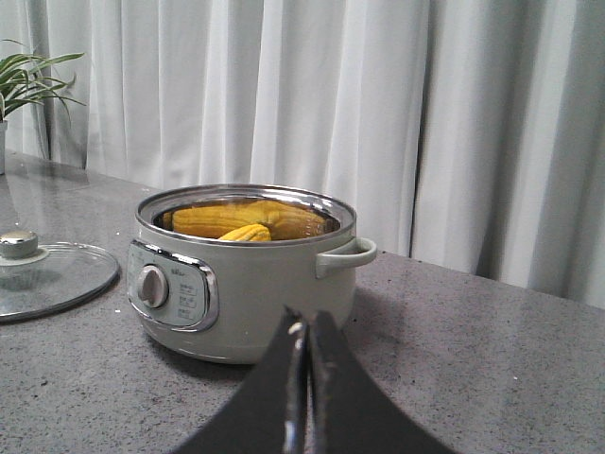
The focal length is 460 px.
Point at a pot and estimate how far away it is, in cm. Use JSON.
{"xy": [211, 298], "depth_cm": 40.8}
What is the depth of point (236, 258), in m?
0.405
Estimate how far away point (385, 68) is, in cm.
73.2
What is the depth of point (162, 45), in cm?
102.6
